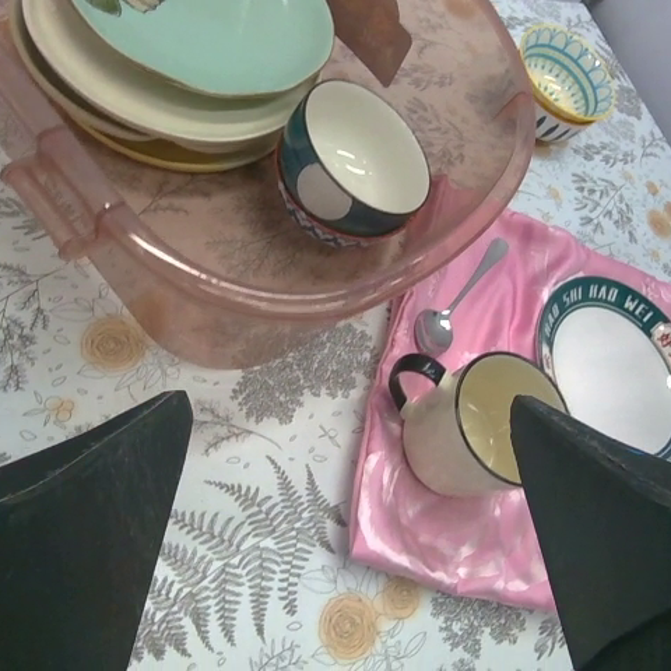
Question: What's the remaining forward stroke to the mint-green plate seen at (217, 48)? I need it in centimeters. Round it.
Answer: About 32 cm

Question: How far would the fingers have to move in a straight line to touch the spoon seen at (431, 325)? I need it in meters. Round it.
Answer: About 0.29 m

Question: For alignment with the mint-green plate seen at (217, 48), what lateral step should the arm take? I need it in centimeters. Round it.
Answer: 10 cm left

